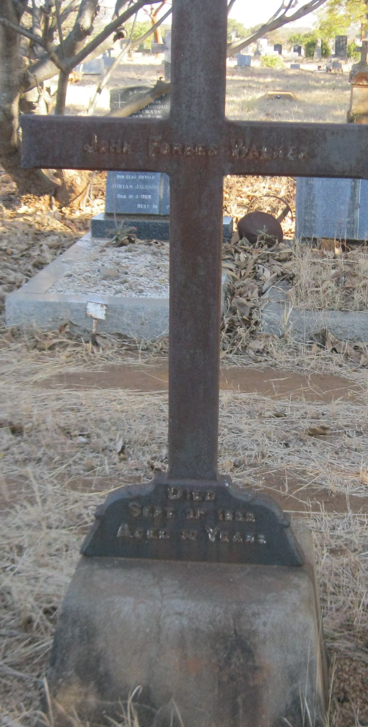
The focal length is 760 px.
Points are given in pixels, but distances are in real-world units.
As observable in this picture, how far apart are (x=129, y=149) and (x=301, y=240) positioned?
6261 millimetres

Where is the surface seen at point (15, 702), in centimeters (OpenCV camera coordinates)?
(-45, 90, 201)

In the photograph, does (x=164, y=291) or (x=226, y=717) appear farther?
(x=164, y=291)

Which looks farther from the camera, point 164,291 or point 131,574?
point 164,291

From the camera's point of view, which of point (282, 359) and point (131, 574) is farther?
point (282, 359)

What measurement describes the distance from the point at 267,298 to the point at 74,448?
2.65 metres

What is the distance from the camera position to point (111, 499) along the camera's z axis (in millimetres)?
2057

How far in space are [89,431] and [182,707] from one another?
2144mm

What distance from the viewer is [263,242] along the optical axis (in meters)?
7.22

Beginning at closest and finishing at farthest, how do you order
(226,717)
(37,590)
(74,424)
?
(226,717), (37,590), (74,424)

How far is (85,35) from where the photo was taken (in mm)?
8325

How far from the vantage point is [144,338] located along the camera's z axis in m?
5.65

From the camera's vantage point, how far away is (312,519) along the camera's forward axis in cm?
304

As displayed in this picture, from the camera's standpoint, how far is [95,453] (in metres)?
3.68

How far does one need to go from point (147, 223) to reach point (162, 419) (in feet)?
14.9

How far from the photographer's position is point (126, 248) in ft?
24.6

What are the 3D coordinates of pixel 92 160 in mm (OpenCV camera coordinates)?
(-244, -544, 2037)

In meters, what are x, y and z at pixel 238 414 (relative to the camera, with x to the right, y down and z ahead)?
(0.30, 0.28, 4.17)

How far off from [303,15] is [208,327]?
7.43 m

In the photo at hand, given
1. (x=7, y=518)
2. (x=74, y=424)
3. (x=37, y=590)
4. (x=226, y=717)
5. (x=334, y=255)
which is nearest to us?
(x=226, y=717)

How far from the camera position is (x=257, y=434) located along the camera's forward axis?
3.88 m

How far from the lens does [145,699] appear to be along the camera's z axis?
1.87 m

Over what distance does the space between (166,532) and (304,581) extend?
0.39 m
